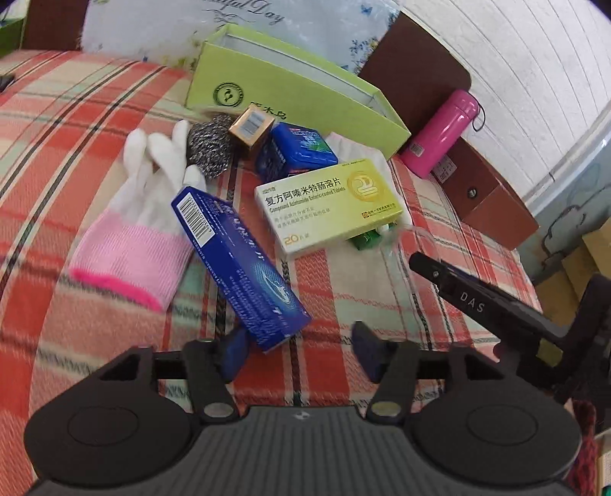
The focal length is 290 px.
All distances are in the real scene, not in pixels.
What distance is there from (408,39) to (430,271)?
1.346 ft

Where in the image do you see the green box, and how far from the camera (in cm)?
(290, 88), 27.5 cm

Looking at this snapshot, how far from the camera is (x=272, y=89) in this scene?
0.276 meters

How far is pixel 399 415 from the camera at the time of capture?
0.057m

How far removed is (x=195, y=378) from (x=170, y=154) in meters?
0.194

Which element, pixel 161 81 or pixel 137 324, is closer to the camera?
pixel 137 324

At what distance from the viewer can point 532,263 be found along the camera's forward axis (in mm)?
1002

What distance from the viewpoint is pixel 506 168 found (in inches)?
23.83

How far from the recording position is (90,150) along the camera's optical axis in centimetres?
19.0

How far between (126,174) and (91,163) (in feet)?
0.124

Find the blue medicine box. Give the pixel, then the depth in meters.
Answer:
(237,260), 0.150 meters

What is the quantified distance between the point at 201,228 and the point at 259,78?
0.210 meters

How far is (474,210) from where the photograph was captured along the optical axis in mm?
459

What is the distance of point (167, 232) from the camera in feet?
0.601

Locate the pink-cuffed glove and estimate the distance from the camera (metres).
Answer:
(133, 244), 0.166 metres

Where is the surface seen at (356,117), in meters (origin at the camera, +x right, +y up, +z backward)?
(0.067, 0.171, -0.310)

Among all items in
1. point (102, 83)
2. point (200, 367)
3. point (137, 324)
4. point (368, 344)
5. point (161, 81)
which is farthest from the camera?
point (161, 81)

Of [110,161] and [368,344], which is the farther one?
[110,161]

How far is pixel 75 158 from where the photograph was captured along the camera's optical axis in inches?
6.98

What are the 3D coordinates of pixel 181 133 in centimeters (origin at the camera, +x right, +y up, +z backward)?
(-10.9, 11.2, -22.2)
